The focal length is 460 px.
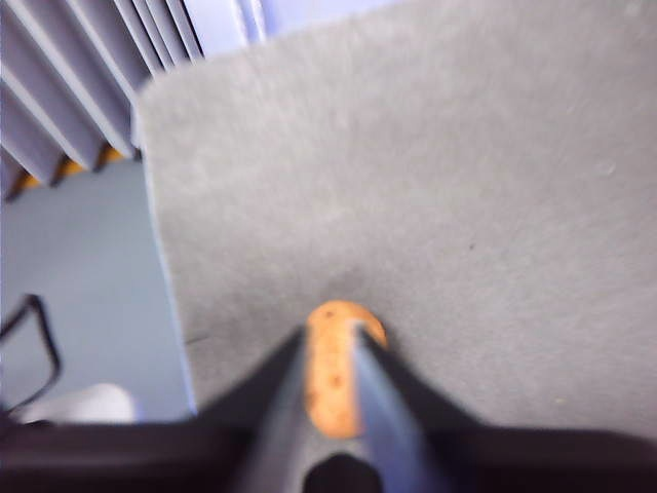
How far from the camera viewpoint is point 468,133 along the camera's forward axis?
1.469 feet

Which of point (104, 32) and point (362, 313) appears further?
point (104, 32)

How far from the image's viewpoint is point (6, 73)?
109.0 cm

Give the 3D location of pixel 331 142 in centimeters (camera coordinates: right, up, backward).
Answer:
(-0.6, 10.2, -45.8)

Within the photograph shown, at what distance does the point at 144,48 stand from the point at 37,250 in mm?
655

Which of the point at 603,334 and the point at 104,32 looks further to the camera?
the point at 104,32

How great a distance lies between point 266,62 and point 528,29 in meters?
0.291

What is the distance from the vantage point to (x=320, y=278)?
385 mm

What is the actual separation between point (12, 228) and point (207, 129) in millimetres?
1225

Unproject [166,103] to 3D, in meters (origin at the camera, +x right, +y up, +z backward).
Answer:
(-0.185, 0.154, -0.506)

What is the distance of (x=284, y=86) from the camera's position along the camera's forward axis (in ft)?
1.646

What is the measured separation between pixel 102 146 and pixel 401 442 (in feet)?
5.165

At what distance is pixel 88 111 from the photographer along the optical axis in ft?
4.176

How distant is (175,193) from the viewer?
1.453ft

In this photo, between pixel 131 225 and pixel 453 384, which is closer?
pixel 453 384

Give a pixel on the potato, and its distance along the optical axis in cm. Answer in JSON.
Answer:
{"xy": [335, 374], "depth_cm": 29.3}

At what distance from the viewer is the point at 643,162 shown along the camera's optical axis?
41.1 centimetres

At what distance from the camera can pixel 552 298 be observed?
359 millimetres

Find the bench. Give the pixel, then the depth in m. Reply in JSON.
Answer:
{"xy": [462, 206], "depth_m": 0.407}
